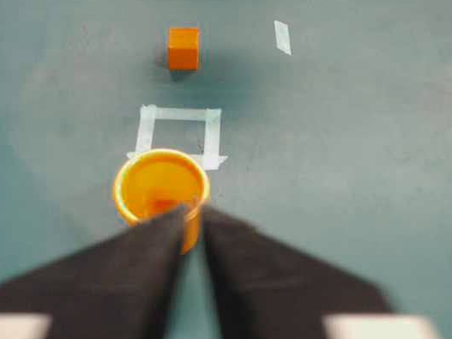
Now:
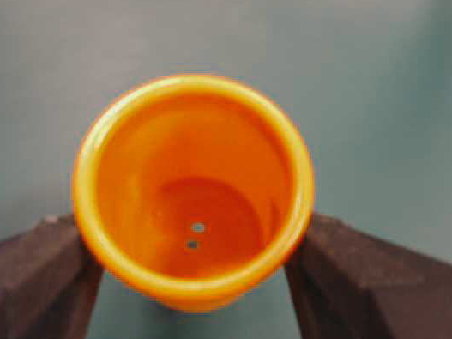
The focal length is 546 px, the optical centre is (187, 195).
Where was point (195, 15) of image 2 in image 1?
[424, 126]
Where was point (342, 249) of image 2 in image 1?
on the gripper
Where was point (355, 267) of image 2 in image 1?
on the gripper
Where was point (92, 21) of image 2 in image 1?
[366, 115]
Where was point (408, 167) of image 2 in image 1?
out of view
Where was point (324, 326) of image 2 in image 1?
on the gripper
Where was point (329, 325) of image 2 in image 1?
on the gripper
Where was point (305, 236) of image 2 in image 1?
on the gripper
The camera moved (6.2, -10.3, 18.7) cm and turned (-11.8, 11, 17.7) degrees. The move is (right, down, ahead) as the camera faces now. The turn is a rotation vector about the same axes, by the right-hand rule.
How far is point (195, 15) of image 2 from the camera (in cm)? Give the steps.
Match in image 1: (424, 126)
Lens distortion: small
With the camera's turn undone = (424, 126) rotated by (11.8, -11, -17.7) degrees = (270, -38)
Disparity in x = 270 - 195 = 75 px
Pixels from centre = 270 - 187 = 83 px
Depth = (focal length * move right - pixels from centre * move ahead) / disparity = (546 * 6.2 - 83 * 18.7) / 75 = (3385.2 - 1552.1) / 75 = 1833.1 / 75 = 24.4 cm
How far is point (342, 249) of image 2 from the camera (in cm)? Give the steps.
Match in image 1: it moves with the camera, so can't triangulate
Estimated depth: about 10.5 cm
